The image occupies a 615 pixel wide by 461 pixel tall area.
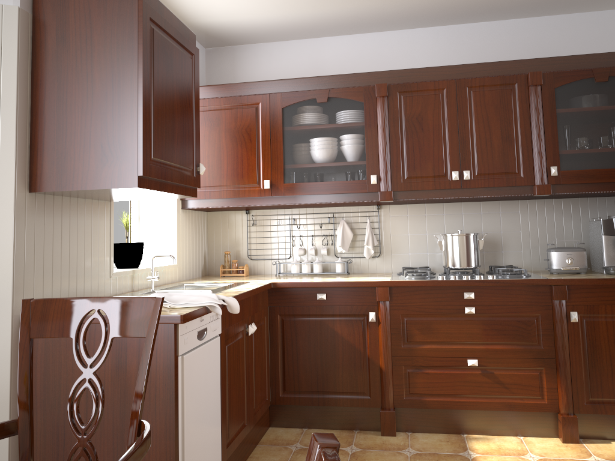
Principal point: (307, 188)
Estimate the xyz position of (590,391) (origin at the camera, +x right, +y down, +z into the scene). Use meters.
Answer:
(1.43, 1.03, 2.69)

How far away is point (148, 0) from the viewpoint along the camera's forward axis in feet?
6.70

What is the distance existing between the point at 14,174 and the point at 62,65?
1.46 feet

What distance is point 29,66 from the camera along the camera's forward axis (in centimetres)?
200

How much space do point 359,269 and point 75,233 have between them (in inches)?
73.6

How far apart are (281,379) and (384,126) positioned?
155 cm

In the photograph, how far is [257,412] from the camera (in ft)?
8.93

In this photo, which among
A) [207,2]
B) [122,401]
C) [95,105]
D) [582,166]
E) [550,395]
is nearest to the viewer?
[122,401]

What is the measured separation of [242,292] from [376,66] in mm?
1891

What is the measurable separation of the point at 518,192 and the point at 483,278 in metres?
0.52

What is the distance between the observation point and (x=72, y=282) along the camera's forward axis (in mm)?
2203

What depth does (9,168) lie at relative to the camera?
1899 millimetres

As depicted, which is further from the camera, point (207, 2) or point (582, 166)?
point (207, 2)

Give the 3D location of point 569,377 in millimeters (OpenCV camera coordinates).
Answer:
(1328, 959, 2690)

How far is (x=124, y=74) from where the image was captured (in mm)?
1940

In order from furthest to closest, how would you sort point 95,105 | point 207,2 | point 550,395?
point 207,2 → point 550,395 → point 95,105

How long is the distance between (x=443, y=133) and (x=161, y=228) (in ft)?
5.83

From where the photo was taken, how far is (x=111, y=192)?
6.81 feet

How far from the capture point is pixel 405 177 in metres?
3.07

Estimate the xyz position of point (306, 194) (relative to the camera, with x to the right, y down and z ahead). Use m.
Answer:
(-0.01, 0.04, 3.16)

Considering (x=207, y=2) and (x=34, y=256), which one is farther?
(x=207, y=2)

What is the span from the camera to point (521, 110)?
298 cm
